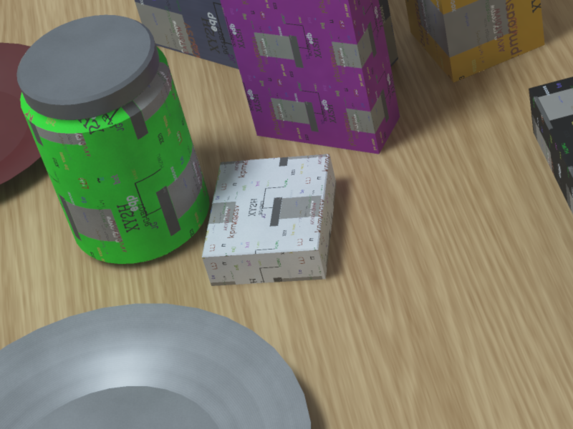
[request] Give the depth of the box at pixel (271, 221) relative to the camera. Answer in inches. Just the number.
[reply] 35
[request] At what distance from the camera does the spot at (110, 127) appear? Answer in inches. Just the number.
[reply] 33
[request] Checking: how far is the jar at pixel (113, 138) from the box at pixel (271, 221)? Answer in inches. Just the number.
[reply] 4
